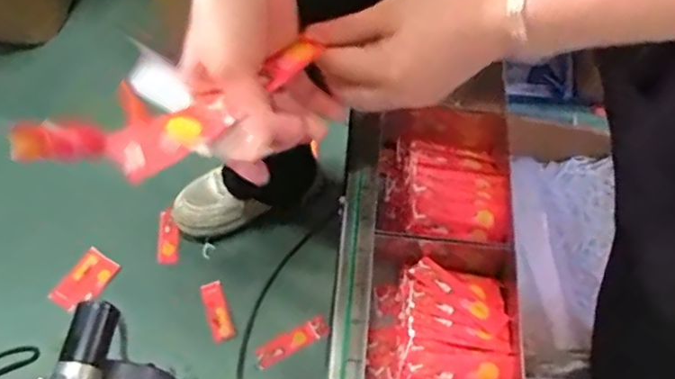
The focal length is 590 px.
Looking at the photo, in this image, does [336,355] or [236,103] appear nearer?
[236,103]

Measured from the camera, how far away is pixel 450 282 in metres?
0.540

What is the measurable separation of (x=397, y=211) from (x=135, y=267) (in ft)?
1.593

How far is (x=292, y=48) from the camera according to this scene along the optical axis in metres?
0.384

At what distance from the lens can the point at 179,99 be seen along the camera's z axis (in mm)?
594

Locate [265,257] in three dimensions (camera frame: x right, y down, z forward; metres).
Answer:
(-0.112, 0.106, 0.932)

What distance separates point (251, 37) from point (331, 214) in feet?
2.055

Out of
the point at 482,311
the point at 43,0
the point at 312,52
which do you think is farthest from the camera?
the point at 43,0

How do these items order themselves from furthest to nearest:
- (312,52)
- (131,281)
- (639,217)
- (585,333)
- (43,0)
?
(43,0) → (131,281) → (585,333) → (639,217) → (312,52)

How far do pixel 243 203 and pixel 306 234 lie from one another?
11.1cm

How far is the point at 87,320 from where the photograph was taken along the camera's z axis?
49.0cm

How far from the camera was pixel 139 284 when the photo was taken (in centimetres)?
90.7

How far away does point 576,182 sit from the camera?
0.898 m

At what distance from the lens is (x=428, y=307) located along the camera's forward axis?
51.6 cm

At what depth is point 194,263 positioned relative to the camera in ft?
3.040

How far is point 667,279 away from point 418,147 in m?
0.265

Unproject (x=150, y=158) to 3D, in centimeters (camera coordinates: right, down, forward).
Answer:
(-10.4, -1.7, 33.0)

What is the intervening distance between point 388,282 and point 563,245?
399 mm

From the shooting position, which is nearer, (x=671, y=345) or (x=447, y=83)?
(x=447, y=83)

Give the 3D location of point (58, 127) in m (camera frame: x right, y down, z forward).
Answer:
(-0.145, -0.032, 0.308)

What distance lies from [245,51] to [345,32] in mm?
74

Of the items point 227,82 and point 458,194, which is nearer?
point 227,82

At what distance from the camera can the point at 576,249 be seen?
86.6cm
